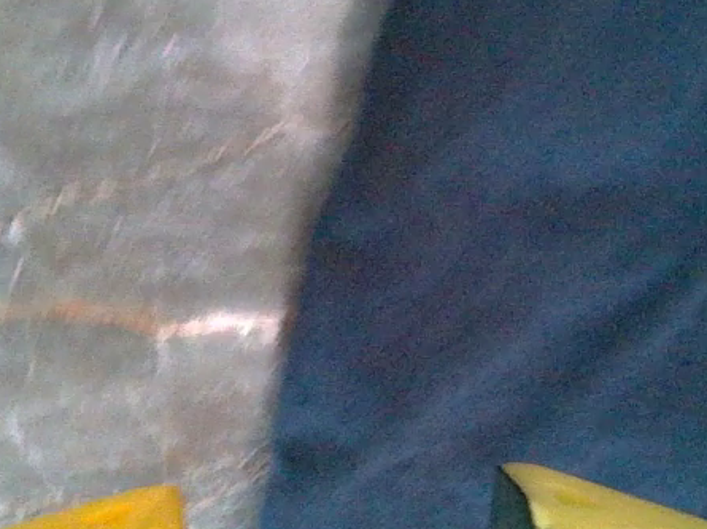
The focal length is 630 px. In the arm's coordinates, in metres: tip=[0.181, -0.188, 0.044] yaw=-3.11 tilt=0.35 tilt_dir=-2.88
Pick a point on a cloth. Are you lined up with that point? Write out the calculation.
Cloth: pixel (577, 254)
Spot straight below the gripper: (276, 382)
Offset right in the picture: about 0.065 m
Offset up in the picture: about 0.020 m
Picture right, in the arm's axes = (cos(yaw), sin(yaw)) = (cos(-3.11), sin(-3.11)) = (-1.000, -0.032)
Picture up, in the arm's axes = (-sin(yaw), cos(yaw)) = (0.032, -1.000)
Move = offset right * picture right + offset up * picture up = 0.065 * (-1.000, -0.032) + 0.020 * (0.032, -1.000) = (-0.064, -0.022) m
Goal = tip + move = (0.181, -0.188) + (-0.064, -0.022) = (0.117, -0.210) m
Length of the move = sqrt((-0.064)^2 + (-0.022)^2) = 0.068 m
Lined up (within 0.02 m)? 0.068 >= 0.02, so no
